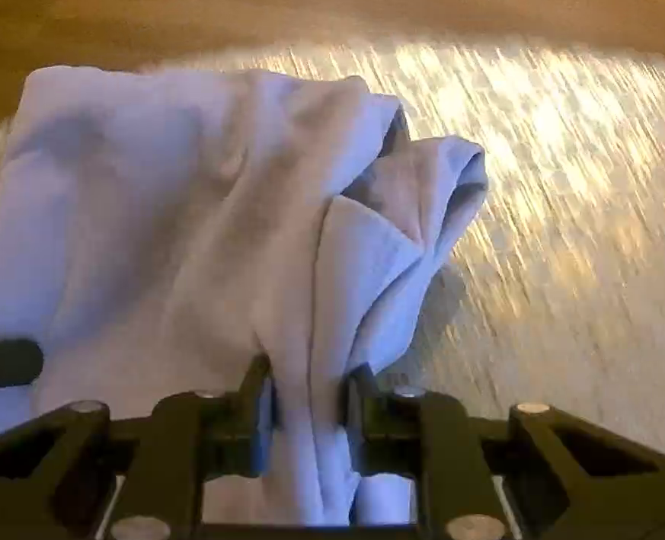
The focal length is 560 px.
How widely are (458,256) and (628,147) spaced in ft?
0.30

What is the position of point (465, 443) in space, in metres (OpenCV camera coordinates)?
(0.020, 0.026, 0.081)

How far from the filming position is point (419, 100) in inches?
9.74

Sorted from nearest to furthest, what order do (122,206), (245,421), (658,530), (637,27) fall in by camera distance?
1. (658,530)
2. (245,421)
3. (122,206)
4. (637,27)

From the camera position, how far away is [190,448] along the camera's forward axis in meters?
0.08

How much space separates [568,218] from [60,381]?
0.661 feet

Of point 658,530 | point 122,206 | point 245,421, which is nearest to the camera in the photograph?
point 658,530

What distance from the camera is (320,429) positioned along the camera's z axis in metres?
0.13

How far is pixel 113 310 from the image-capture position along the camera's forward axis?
177mm

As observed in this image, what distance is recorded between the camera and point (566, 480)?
6.7 cm

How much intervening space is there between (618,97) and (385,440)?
21.0cm

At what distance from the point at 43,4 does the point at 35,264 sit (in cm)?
123.9

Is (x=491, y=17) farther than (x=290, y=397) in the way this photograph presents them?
Yes

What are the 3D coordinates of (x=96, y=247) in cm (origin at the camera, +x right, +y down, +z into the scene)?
(-7.7, -0.7, 17.5)

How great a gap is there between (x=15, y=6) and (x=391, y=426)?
144.6cm

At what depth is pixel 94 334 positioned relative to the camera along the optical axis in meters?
0.18

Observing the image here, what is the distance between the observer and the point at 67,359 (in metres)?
0.18

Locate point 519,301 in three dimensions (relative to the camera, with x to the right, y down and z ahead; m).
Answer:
(0.071, 0.013, 0.209)

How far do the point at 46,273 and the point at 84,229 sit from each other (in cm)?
2.1

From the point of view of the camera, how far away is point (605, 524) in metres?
0.06

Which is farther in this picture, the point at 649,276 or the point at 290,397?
the point at 649,276

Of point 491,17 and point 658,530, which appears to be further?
point 491,17

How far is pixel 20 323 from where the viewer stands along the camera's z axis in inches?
6.85
